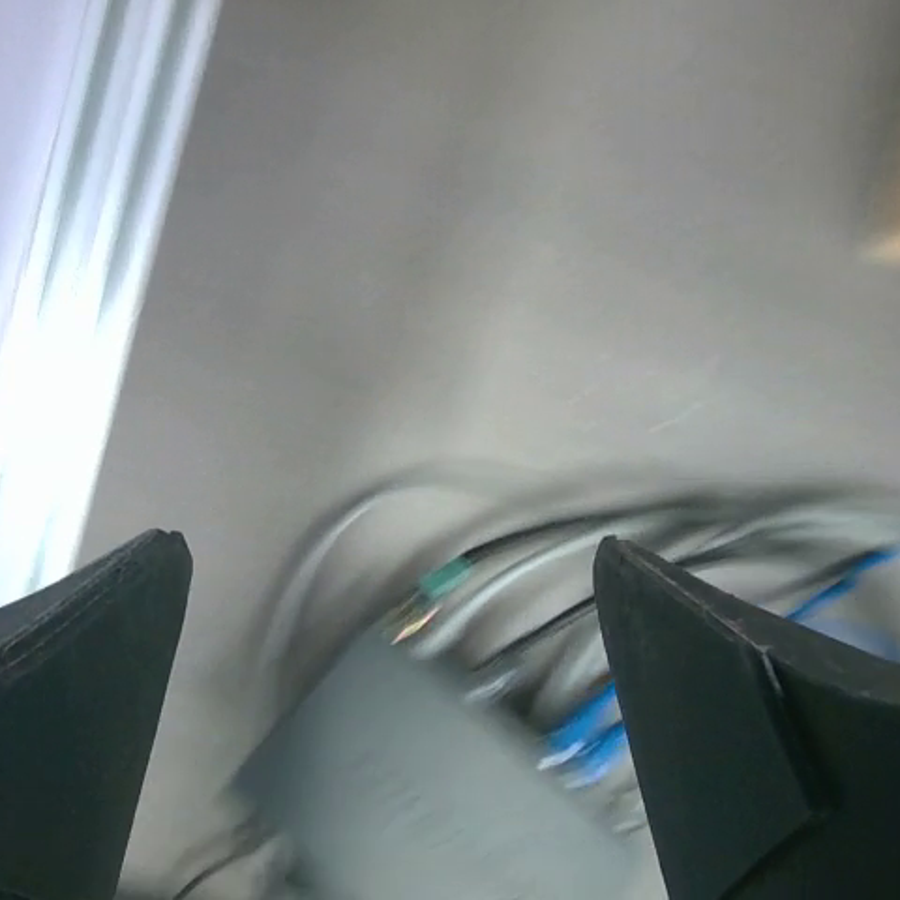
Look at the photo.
Does the TCP fall short of the switch near column 405, row 777 after 0.04 m along its heading? Write 1 for yes and 0 for no.
Answer: 0
Tell me the sideways offset of the switch near column 405, row 777 relative to the end effector. Answer in m.
Answer: right: 0.003 m
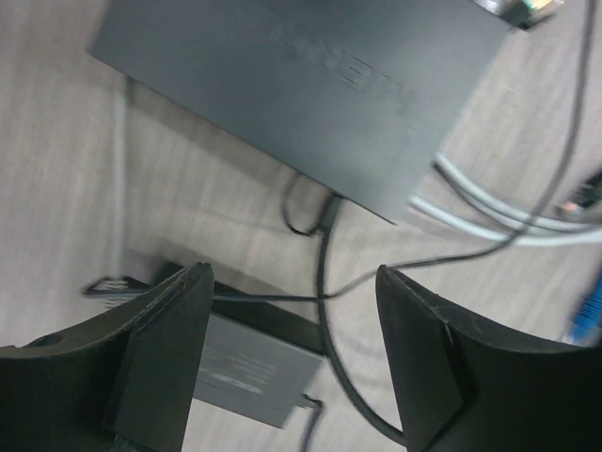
Does the TCP fall short of the switch near column 293, row 85 after 0.2 m along its heading? Write 1 for yes and 0 for no.
Answer: 0
Tell me the sideways offset of the brick near column 249, row 372 relative to the end effector. Answer in m.
Answer: left: 0.026 m
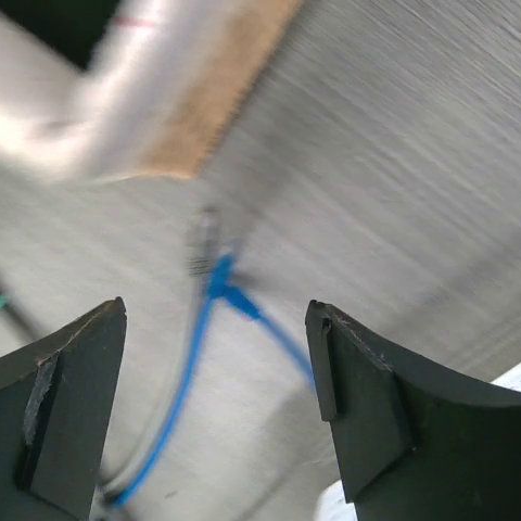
Does the TCP fall short of the free plug near column 203, row 239 after 0.2 m along its heading? Write 1 for yes and 0 for no.
Answer: 0
Tell me the sideways offset of the free plug near column 203, row 239 relative to the end effector. Answer in m.
Answer: left: 0.012 m
